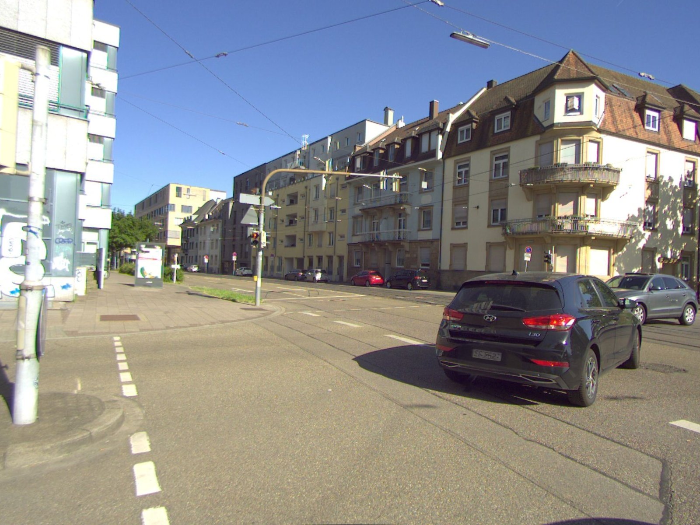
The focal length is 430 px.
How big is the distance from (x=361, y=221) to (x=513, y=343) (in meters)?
42.4

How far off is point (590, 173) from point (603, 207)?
3.10 m

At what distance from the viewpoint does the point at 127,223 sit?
71731mm

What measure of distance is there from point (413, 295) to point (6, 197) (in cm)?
1685

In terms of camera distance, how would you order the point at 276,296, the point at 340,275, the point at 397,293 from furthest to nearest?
the point at 340,275, the point at 397,293, the point at 276,296

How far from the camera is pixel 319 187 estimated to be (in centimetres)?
5303

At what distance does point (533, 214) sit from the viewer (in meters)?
28.9

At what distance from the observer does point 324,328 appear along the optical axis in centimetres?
1033

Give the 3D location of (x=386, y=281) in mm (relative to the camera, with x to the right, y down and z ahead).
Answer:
(3178, 1569, 37911)

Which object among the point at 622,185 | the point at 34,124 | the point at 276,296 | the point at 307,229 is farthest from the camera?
the point at 307,229

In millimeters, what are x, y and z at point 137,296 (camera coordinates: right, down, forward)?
(-8099, 1259, 16481)

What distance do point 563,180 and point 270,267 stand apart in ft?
151

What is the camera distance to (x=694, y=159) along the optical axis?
33.3 meters

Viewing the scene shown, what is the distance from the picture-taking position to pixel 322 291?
24966 millimetres

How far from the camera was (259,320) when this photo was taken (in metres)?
11.8

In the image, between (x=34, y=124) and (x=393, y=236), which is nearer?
(x=34, y=124)

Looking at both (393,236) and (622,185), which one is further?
(393,236)

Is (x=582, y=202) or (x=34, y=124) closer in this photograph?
(x=34, y=124)

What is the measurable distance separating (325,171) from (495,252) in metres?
18.7

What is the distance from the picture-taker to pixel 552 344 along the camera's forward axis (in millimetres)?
4456

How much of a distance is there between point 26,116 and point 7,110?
0.13 m

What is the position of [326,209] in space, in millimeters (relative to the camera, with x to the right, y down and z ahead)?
(-2845, -6274, 53067)

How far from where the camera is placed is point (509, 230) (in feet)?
100
